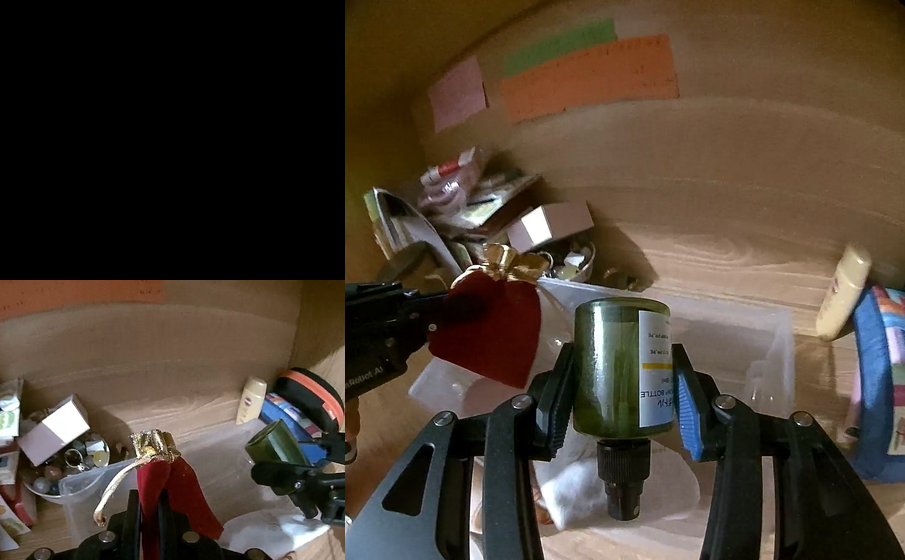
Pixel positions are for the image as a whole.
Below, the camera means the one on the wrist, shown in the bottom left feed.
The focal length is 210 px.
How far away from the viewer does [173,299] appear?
0.790 feet

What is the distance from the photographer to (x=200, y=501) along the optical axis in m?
0.131

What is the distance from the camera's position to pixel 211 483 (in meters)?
0.276

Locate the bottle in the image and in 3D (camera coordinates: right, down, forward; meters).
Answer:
[274,444], at (0.080, 0.017, 0.150)

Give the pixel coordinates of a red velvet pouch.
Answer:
(151,496)

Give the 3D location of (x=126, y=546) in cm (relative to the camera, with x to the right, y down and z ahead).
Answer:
(-1.7, 4.8, 6.7)

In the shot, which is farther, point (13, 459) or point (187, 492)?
point (13, 459)

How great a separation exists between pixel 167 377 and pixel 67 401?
0.487 ft

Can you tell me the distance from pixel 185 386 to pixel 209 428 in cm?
11.5

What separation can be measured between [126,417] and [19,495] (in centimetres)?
18.1

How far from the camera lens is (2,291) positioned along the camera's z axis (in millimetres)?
134

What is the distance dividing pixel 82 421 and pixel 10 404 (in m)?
0.073

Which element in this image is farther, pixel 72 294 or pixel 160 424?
pixel 160 424

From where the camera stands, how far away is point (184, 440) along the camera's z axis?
372mm

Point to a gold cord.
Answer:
(110, 490)

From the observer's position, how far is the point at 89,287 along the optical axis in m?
0.185

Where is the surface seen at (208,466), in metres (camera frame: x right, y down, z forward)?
(0.050, 0.062, 0.278)

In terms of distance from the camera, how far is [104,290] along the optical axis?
0.196m

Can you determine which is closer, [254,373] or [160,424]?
[160,424]

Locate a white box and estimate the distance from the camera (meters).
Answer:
(55, 434), 0.179 meters

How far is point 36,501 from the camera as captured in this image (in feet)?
0.696
